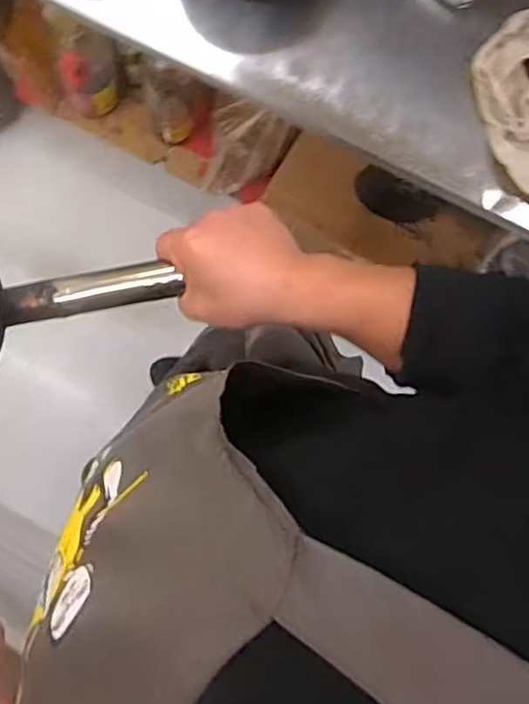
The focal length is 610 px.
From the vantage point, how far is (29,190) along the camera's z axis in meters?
1.333

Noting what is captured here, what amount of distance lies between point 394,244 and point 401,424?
74.1cm

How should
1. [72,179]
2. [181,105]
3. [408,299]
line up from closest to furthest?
[408,299] → [181,105] → [72,179]

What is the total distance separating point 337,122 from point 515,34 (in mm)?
210

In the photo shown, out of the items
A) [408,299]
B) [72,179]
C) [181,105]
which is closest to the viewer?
[408,299]

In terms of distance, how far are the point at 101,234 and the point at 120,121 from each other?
285mm

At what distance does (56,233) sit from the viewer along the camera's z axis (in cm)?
135.7

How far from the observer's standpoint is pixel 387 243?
108.1 centimetres

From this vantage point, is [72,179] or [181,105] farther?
[72,179]

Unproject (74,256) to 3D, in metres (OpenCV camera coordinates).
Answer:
(-0.445, -0.234, 1.375)

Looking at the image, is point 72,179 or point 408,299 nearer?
point 408,299

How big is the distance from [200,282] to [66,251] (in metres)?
1.040

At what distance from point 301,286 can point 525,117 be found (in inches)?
15.49

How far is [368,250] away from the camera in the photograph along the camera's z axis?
1.076 metres

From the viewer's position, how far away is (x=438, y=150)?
65.3 centimetres

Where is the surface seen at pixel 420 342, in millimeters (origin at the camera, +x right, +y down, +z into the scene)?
(94, -13, 400)

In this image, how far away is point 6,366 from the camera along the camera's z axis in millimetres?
1593

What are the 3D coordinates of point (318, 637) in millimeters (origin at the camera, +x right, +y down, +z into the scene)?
(14, 80, 213)

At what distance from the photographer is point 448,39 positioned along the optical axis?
0.660 m

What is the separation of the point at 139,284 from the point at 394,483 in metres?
0.222

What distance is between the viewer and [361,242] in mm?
1069

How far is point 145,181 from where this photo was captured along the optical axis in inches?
53.76
